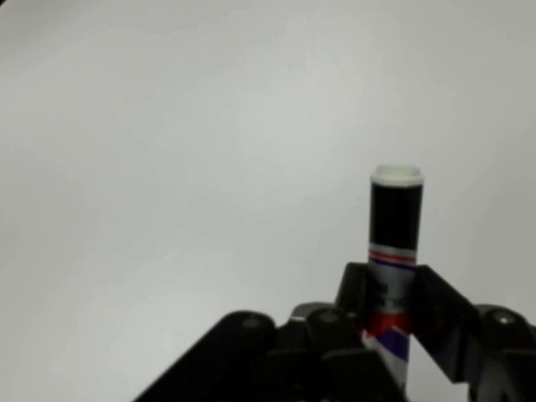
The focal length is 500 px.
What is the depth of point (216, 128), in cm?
45.3
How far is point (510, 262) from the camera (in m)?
0.422
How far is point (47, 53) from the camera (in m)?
0.472
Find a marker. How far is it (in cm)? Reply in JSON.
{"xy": [396, 181], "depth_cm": 15.1}
